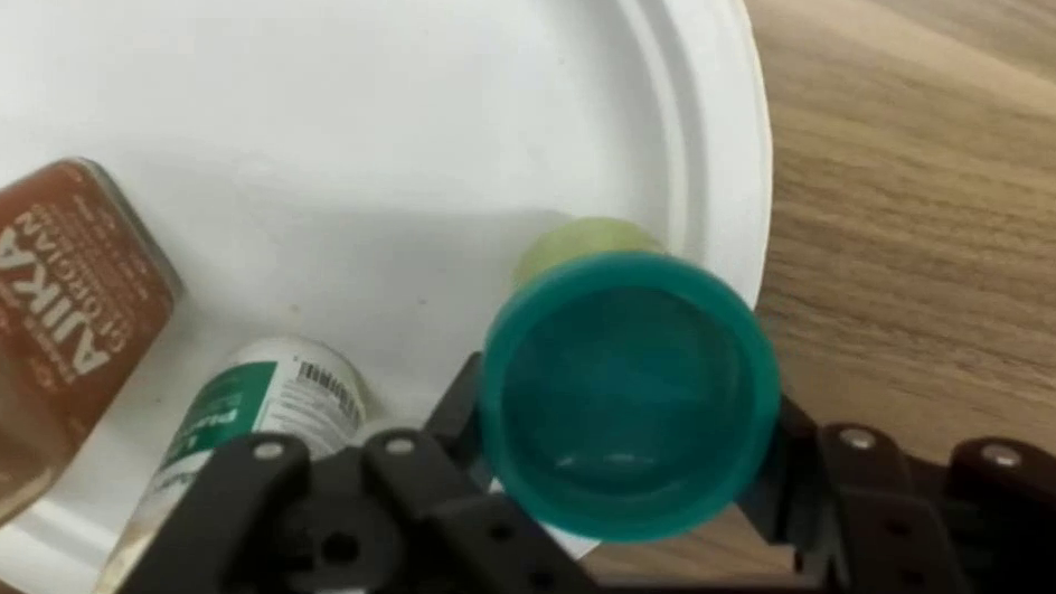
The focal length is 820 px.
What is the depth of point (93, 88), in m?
0.180
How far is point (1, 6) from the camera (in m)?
0.172
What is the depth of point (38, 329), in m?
0.134
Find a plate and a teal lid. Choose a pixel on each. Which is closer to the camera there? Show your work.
Plate: at (379, 68), depth ≈ 18.2 cm
Teal lid: at (628, 407), depth ≈ 14.7 cm
Compare the depths: 14.7 < 18.2
Answer: teal lid
